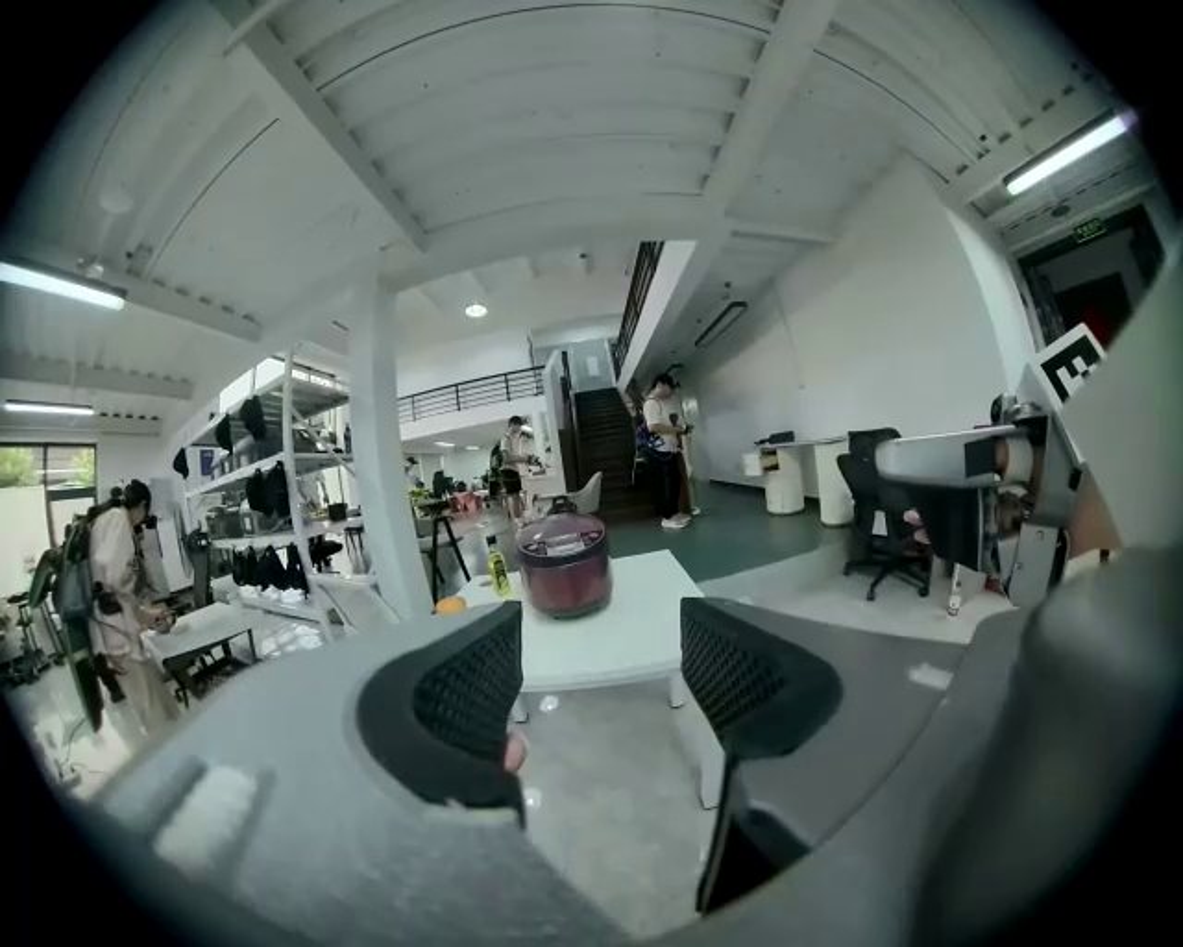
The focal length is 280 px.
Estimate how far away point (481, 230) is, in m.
1.409
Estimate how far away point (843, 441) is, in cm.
177.4
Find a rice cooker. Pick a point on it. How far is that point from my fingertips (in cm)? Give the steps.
Where the fingertips would meet: at (614, 593), depth: about 11.0 cm
Rice cooker: at (561, 566), depth: about 60.3 cm
Ahead = object depth - fingertip depth = 60.3 - 11.0 = 49.3 cm
Right of the fingertips: about -8.6 cm
Down from the fingertips: about 17.7 cm
Distance = sqrt(ahead^2 + right^2 + down^2) = sqrt(49.3^2 + (-8.6)^2 + 17.7^2) = 53.1 cm
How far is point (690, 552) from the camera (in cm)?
218.7
